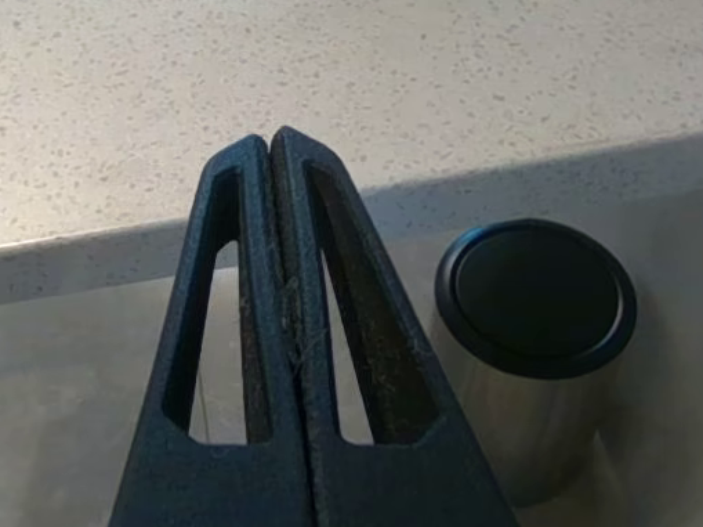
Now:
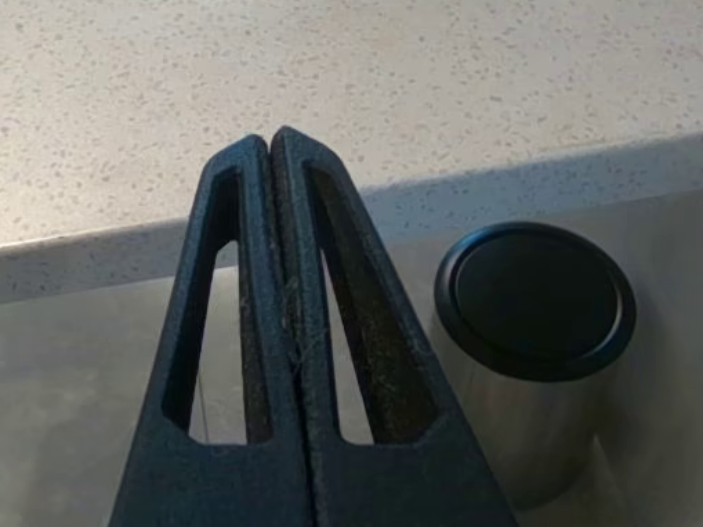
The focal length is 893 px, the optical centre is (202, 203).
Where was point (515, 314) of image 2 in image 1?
[516, 311]
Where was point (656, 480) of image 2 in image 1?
[657, 477]
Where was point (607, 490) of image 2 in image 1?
[607, 487]
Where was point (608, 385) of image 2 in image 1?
[609, 382]
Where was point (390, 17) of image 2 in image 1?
[391, 14]
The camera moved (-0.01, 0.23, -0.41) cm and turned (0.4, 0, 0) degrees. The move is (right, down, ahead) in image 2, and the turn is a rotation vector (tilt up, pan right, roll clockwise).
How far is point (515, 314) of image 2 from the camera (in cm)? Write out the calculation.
Same point in image 1: (516, 311)
Lens distortion: small
Without the rotation = (516, 311) rotated by (-0.4, 0, 0) degrees = (516, 317)
Disparity in y = 317 - 314 = 3 px, too small to triangulate
Depth ≈ 91.2 cm
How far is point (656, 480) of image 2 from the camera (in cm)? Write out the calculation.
Same point in image 1: (657, 477)
Lens distortion: small
Without the rotation = (657, 477) rotated by (-0.4, 0, 0) degrees = (658, 484)
Disparity in y = 484 - 480 = 4 px, too small to triangulate
Depth ≈ 96.7 cm
